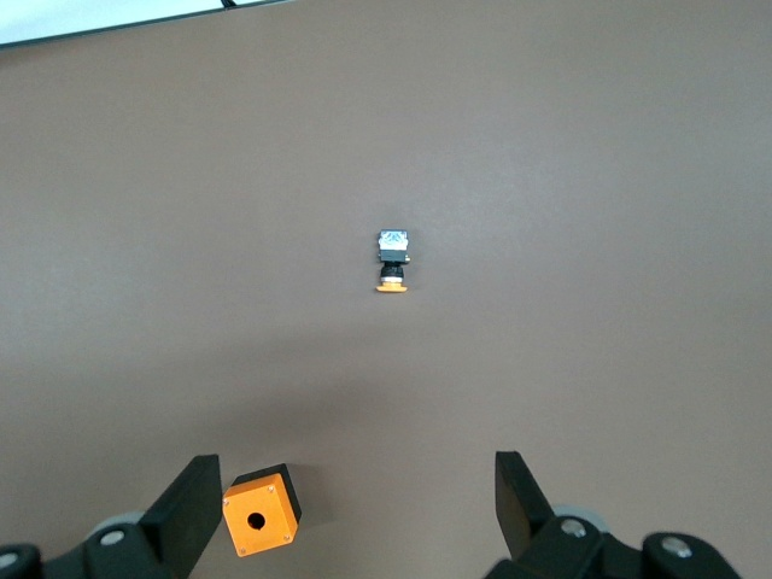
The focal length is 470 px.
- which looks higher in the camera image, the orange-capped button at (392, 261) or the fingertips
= the orange-capped button at (392, 261)
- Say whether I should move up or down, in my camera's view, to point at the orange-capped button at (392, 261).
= up
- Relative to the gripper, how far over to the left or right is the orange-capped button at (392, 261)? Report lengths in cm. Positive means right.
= +2.0
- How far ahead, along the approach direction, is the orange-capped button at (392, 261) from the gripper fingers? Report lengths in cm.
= 43.1
